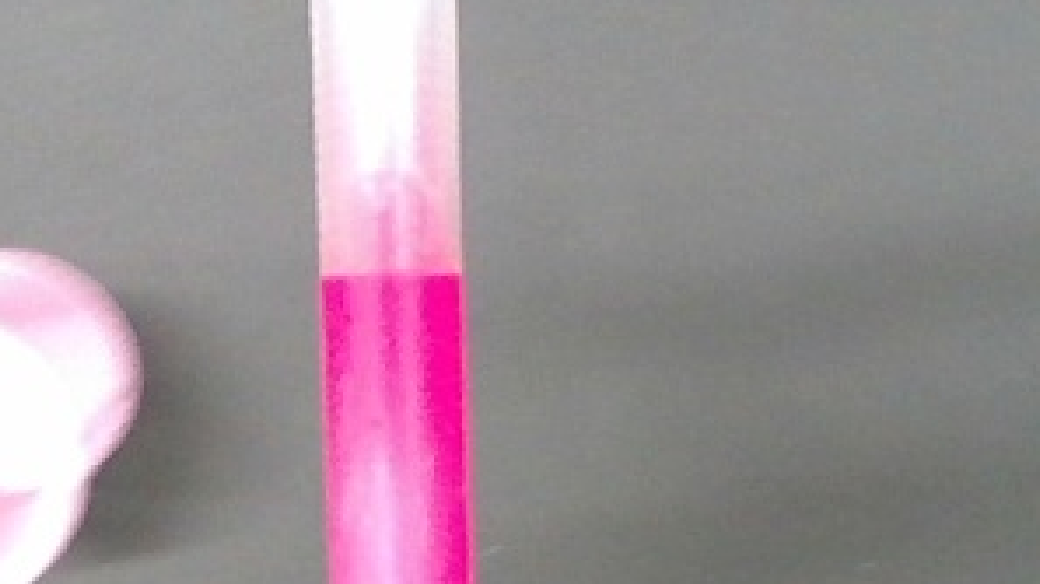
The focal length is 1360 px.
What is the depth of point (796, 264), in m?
0.46
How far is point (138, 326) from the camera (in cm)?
44.9
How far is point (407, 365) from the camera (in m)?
0.14
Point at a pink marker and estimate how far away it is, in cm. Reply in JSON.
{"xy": [390, 484], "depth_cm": 14.1}
